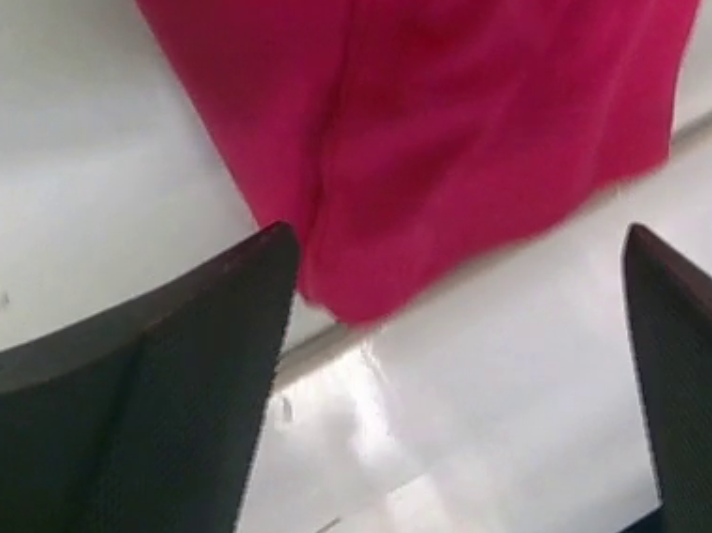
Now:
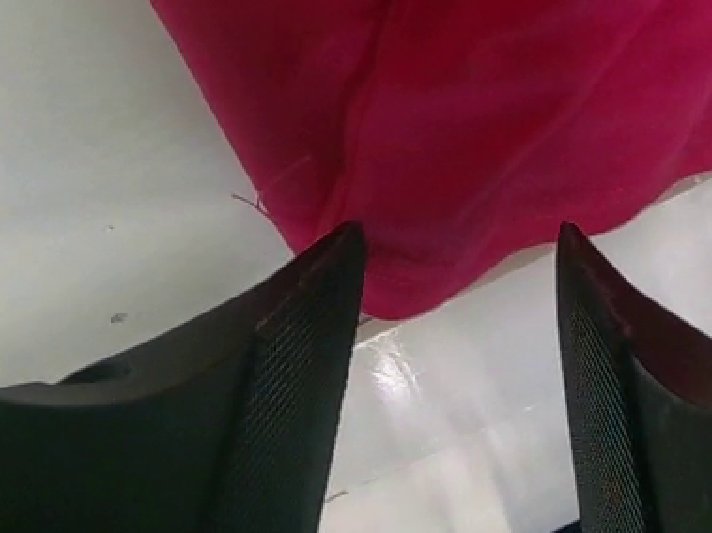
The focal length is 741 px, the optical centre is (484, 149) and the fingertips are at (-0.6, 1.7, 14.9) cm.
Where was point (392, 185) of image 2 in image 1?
[360, 204]
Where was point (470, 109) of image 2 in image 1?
[416, 136]
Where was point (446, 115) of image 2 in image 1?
[398, 142]
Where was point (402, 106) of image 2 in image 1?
[364, 137]
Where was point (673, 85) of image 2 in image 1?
[575, 106]
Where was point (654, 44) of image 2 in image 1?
[554, 75]
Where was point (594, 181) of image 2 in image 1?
[522, 188]
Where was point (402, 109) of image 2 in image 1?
[365, 140]
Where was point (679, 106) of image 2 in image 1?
[584, 124]
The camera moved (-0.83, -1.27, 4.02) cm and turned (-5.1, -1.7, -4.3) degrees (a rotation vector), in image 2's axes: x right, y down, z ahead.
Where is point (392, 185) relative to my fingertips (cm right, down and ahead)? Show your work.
In image 1: (360, 204)
Lens distortion: small
With the camera's turn undone = (360, 204) rotated by (5.1, 1.7, 4.3) degrees = (381, 129)
Disparity in y = 129 - 185 = -56 px
Pixels from centre = 129 - 149 = -20 px
Depth = (focal length * move down - pixels from centre * move ahead) / disparity = (741 * (-1.27) - (-20) * 4.02) / (-56) = (-941.07 - (-80.4)) / (-56) = -860.67 / (-56) = 15.4 cm
Right of the camera = (x - centre x) * depth / focal length = (392 - 484) * 15.4 / 741 = -1.9 cm
Down from the camera = (y - centre y) * depth / focal length = (185 - 149) * 15.4 / 741 = 0.7 cm
Offset = (right, down, depth) - fingertips = (-1.9, 0.7, 15.4) - (-0.6, 1.7, 14.9) = (-1.3, -1.0, 0.5) cm
If I closed now, would that point be between the fingertips? maybe
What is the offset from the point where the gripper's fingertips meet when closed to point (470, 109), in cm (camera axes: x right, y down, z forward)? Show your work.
In image 1: (416, 136)
Lens distortion: small
With the camera's turn undone = (416, 136) rotated by (5.1, 1.7, 4.3) degrees = (441, 66)
Disparity in y = 66 - 109 = -43 px
Pixels from centre = 66 - 149 = -83 px
Depth = (focal length * move down - pixels from centre * move ahead) / disparity = (741 * (-1.27) - (-83) * 4.02) / (-43) = (-941.07 - (-333.66)) / (-43) = -607.41 / (-43) = 14.1 cm
Right of the camera = (x - centre x) * depth / focal length = (470 - 484) * 14.1 / 741 = -0.3 cm
Down from the camera = (y - centre y) * depth / focal length = (109 - 149) * 14.1 / 741 = -0.8 cm
Offset = (right, down, depth) - fingertips = (-0.3, -0.8, 14.1) - (-0.6, 1.7, 14.9) = (0.3, -2.5, -0.8) cm
If I closed now, would that point be between the fingertips? no
